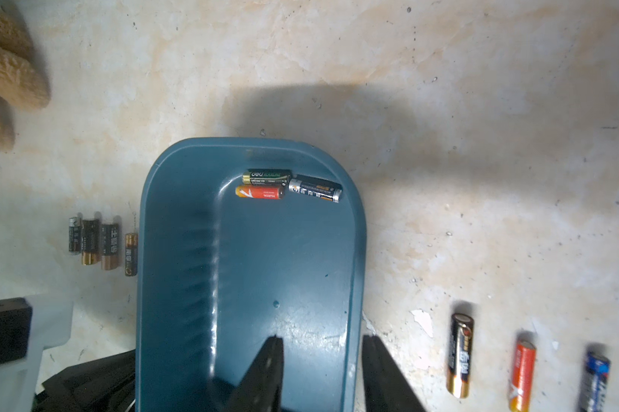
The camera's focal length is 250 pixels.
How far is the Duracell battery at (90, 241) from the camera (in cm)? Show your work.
True span ≈ 5.0 cm
Edges: (90, 218), (90, 264)
Apparent span = 264 - 218 = 46 px
Distance = focal length × true span / apparent span = 250 × 5.0 / 46 = 27.2 cm
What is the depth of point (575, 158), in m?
0.15
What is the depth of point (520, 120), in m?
0.16
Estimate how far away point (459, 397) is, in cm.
18.0
